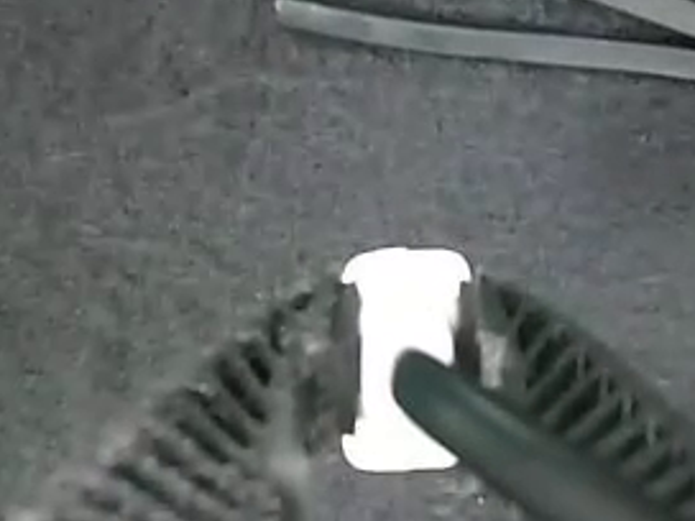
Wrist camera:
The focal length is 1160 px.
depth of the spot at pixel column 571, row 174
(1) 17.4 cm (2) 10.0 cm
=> (1) 17.4 cm
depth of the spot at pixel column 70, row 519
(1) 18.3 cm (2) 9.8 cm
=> (2) 9.8 cm
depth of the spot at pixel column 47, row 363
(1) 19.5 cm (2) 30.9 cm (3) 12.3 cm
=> (1) 19.5 cm
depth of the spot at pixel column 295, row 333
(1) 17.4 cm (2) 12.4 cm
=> (2) 12.4 cm
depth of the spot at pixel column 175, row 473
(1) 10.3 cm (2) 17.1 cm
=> (1) 10.3 cm
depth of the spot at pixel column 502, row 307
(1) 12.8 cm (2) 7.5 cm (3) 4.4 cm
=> (1) 12.8 cm
